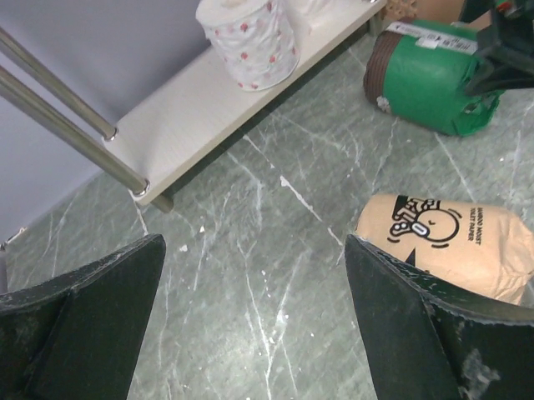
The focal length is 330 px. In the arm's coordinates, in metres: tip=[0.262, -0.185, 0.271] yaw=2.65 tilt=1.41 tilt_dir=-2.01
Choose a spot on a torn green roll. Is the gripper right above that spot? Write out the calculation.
Torn green roll: at (421, 66)
Spot straight below the gripper: (342, 332)
Gap right in the picture ≈ 0.130 m
Gap up in the picture ≈ 0.259 m
Picture right, in the arm's axes = (cos(yaw), sin(yaw)) = (cos(2.65), sin(2.65)) = (-0.882, 0.472)
Picture up, in the arm's axes = (-sin(yaw), cos(yaw)) = (-0.472, -0.882)
Move = gap right × picture right + gap up × picture up = 0.130 × (-0.882, 0.472) + 0.259 × (-0.472, -0.882) = (-0.237, -0.167) m
New position = tip + move = (0.262, -0.185) + (-0.237, -0.167) = (0.025, -0.352) m
Distance to move = √((-0.237)² + (-0.167)²) = 0.290 m
Lined up (within 0.02 m)? 0.290 ≥ 0.02, so no
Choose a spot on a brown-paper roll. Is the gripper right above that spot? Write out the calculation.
Brown-paper roll: at (476, 246)
Spot straight below the gripper: (342, 332)
Gap right in the picture ≈ 0.125 m
Gap up in the picture ≈ 0.046 m
Picture right, in the arm's axes = (cos(yaw), sin(yaw)) = (cos(2.65), sin(2.65)) = (-0.882, 0.472)
Picture up, in the arm's axes = (-sin(yaw), cos(yaw)) = (-0.472, -0.882)
Move = gap right × picture right + gap up × picture up = 0.125 × (-0.882, 0.472) + 0.046 × (-0.472, -0.882) = (-0.132, 0.018) m
New position = tip + move = (0.262, -0.185) + (-0.132, 0.018) = (0.130, -0.167) m
Distance to move = √((-0.132)² + 0.018²) = 0.133 m
Lined up (within 0.02 m)? 0.133 ≥ 0.02, so no
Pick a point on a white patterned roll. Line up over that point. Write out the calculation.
White patterned roll: at (249, 32)
Spot straight below the gripper: (342, 332)
Gap right in the picture ≈ -0.058 m
Gap up in the picture ≈ 0.329 m
Picture right, in the arm's axes = (cos(yaw), sin(yaw)) = (cos(2.65), sin(2.65)) = (-0.882, 0.472)
Picture up, in the arm's axes = (-sin(yaw), cos(yaw)) = (-0.472, -0.882)
Move = gap right × picture right + gap up × picture up = -0.058 × (-0.882, 0.472) + 0.329 × (-0.472, -0.882) = (-0.104, -0.318) m
New position = tip + move = (0.262, -0.185) + (-0.104, -0.318) = (0.158, -0.503) m
Distance to move = √((-0.104)² + (-0.318)²) = 0.335 m
Lined up before the move (within 0.02 m)? 0.335 ≥ 0.02, so no
